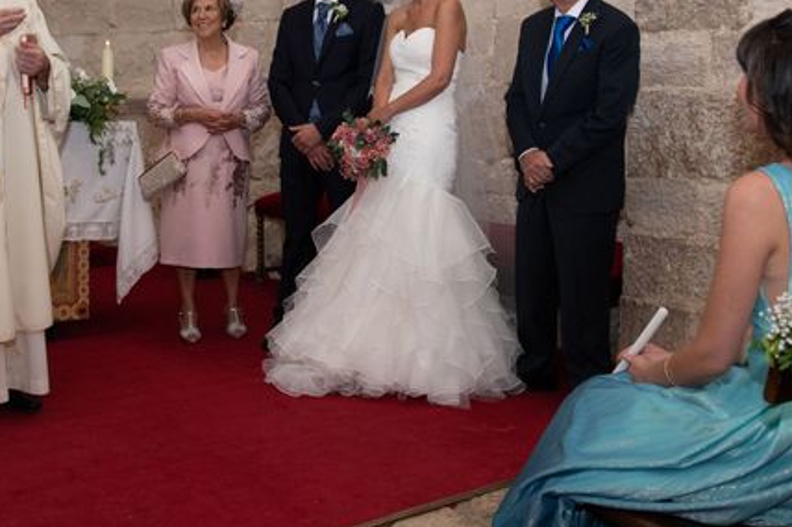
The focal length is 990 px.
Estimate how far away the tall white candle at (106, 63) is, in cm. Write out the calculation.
Opposite edges: (107, 39), (107, 81)
True size ~ 21.2 cm
Size in the image = 81 - 39 = 42 px
Distance from the camera = focal length * true size / size in the image = 990 * 21.2 / 42 = 499.7 cm
